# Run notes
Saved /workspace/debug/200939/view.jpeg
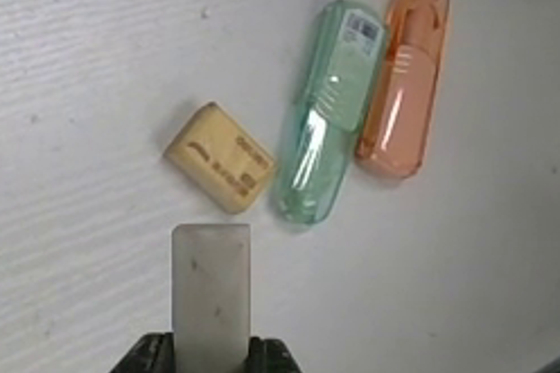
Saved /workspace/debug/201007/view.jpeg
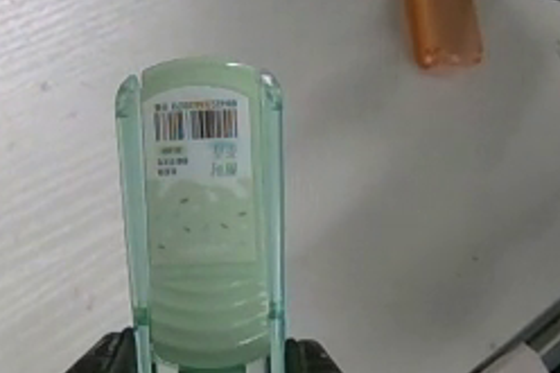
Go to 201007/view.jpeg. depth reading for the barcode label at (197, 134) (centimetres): 13.6
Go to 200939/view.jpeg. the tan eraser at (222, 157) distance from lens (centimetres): 29.5
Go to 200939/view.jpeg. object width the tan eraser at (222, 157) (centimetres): 2.4
